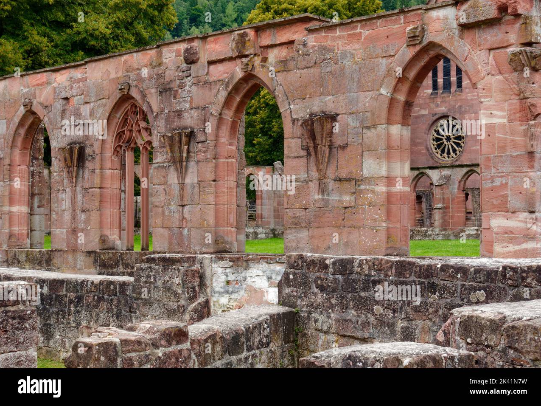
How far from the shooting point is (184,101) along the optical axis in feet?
42.4

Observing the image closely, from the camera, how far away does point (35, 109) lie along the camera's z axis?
15598 millimetres

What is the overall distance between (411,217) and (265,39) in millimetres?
23078

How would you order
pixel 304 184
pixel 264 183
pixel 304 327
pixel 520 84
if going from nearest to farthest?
pixel 304 327
pixel 520 84
pixel 304 184
pixel 264 183

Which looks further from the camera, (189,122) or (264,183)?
(264,183)

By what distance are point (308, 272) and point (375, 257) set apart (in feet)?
2.82

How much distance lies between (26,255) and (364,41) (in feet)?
28.2

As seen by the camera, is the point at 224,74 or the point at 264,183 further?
the point at 264,183

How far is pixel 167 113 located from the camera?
13.1 m

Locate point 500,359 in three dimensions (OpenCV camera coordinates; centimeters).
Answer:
(151, 103, 491)

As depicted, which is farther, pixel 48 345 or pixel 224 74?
pixel 224 74

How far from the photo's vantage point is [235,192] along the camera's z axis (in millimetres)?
12673

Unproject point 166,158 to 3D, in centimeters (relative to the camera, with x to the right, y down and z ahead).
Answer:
(-183, -78, 1311)

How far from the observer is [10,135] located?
633 inches

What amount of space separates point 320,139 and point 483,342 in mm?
6504

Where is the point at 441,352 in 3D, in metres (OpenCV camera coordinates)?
(1.08, 0.94, 4.72)

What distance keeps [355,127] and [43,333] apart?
5.33 metres

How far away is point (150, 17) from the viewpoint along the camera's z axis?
26386 millimetres

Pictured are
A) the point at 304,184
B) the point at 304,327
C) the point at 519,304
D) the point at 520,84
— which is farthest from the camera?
the point at 304,184

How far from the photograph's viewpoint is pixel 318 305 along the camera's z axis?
787 centimetres

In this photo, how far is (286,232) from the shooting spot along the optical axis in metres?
11.7

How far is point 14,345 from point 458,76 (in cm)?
3532

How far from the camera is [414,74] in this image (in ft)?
35.1
